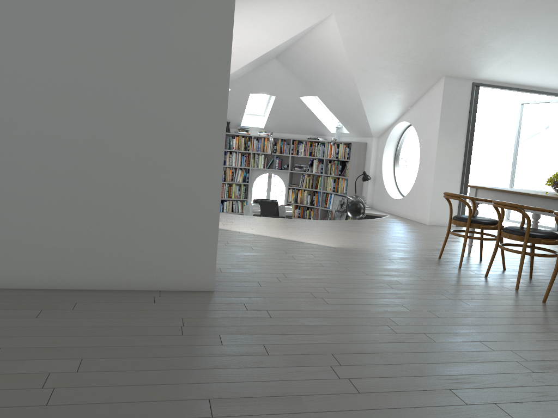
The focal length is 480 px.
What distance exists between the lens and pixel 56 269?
3.09 metres

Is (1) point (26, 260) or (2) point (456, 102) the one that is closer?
(1) point (26, 260)

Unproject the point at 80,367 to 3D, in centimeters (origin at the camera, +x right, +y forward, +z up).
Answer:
(-85, 208, -74)

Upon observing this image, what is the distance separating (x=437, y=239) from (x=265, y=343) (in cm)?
465

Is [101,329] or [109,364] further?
[101,329]

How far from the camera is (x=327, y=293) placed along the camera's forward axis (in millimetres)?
3514

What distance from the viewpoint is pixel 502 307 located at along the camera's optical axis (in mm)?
3534

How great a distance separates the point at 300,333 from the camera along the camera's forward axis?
269 cm

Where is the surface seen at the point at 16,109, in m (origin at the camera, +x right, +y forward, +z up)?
(-1.60, 2.95, 0.52)

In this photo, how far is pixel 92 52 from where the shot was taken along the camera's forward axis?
3.01m

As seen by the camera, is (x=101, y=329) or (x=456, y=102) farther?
(x=456, y=102)

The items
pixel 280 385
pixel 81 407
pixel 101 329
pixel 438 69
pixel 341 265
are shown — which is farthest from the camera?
pixel 438 69

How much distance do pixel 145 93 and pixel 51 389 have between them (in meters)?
1.87

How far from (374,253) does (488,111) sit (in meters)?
19.7

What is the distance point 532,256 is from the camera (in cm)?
455

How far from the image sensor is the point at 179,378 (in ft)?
6.73

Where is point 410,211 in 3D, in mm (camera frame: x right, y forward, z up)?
(2348, 8618, -312)

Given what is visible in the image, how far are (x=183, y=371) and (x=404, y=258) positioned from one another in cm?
339

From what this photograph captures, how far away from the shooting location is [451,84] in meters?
7.85

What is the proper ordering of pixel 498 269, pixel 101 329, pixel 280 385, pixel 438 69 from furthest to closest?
1. pixel 438 69
2. pixel 498 269
3. pixel 101 329
4. pixel 280 385

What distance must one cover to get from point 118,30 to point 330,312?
223 cm

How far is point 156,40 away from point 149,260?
56.7 inches

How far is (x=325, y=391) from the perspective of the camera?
2044 mm
